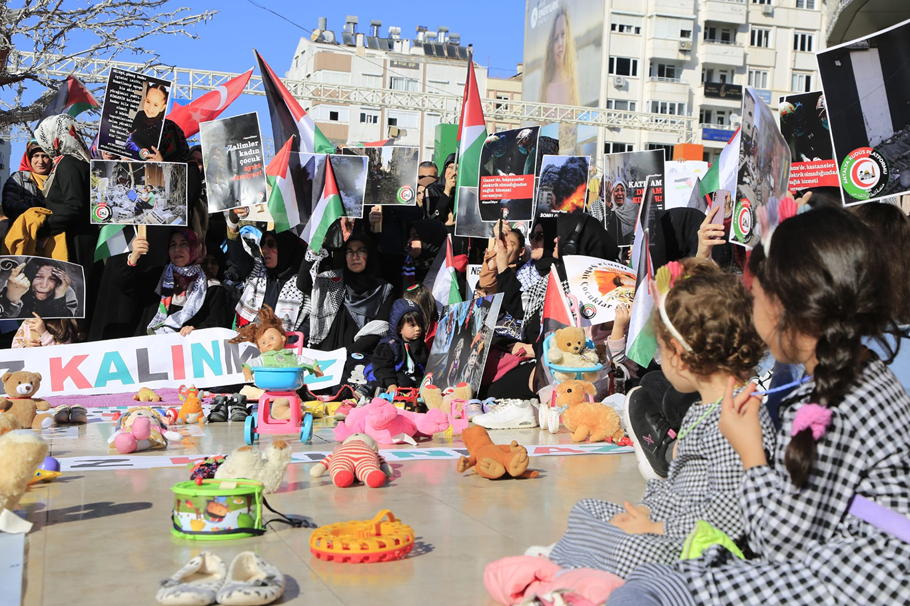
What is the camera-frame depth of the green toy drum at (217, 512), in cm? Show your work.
Edge pixels: (172, 509), (262, 508)
Real size across the view ≈ 34.0 cm
Size in the image = sqrt((262 - 172)^2 + (509 - 508)^2) = 90 px
Focal length ≈ 940 px
Depth = focal length * real size / size in the image = 940 * 34.0 / 90 = 355.1 cm
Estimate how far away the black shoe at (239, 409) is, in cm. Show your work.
Edge pixels: (238, 393), (238, 421)
Real size across the view ≈ 22.0 cm
Size in the image = 421 - 393 = 28 px
Depth = focal length * real size / size in the image = 940 * 22.0 / 28 = 738.6 cm
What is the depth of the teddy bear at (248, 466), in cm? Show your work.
Edge pixels: (217, 468), (286, 467)
Real size across the view ≈ 30.4 cm
Size in the image = sqrt((286 - 217)^2 + (468 - 467)^2) = 69 px
Depth = focal length * real size / size in the image = 940 * 30.4 / 69 = 414.1 cm
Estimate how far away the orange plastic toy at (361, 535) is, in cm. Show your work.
Edge pixels: (313, 555), (412, 528)
Real size across the view ≈ 36.3 cm
Size in the image = sqrt((412 - 313)^2 + (555 - 528)^2) = 103 px
Depth = focal length * real size / size in the image = 940 * 36.3 / 103 = 331.3 cm
